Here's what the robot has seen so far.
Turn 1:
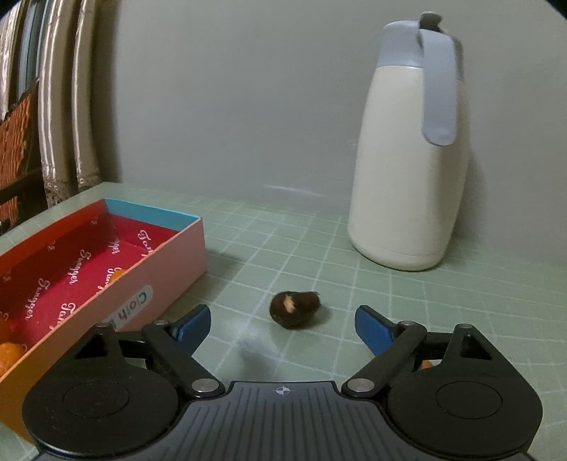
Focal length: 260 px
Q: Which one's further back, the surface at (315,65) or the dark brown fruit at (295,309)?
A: the surface at (315,65)
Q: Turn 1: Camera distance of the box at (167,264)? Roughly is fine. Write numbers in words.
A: twenty centimetres
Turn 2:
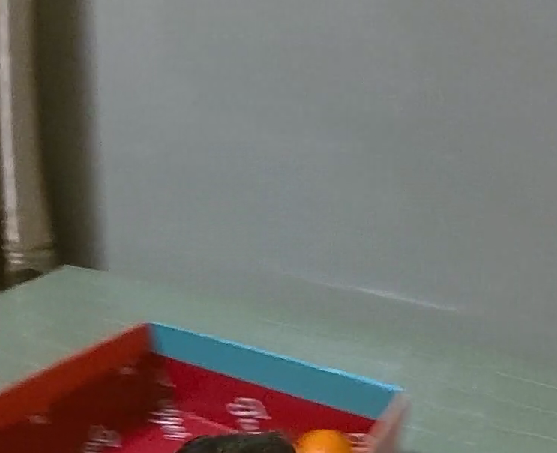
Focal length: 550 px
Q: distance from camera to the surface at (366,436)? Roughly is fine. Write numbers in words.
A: twenty-seven centimetres
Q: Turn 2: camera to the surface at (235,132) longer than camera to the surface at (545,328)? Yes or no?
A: yes
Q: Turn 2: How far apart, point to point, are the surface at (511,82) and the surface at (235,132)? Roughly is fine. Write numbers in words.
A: twenty-eight centimetres
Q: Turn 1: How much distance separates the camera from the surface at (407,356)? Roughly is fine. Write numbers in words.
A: seven centimetres
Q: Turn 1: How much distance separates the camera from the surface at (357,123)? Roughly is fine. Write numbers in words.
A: thirty-six centimetres
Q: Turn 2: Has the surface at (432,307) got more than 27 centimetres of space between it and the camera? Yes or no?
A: yes
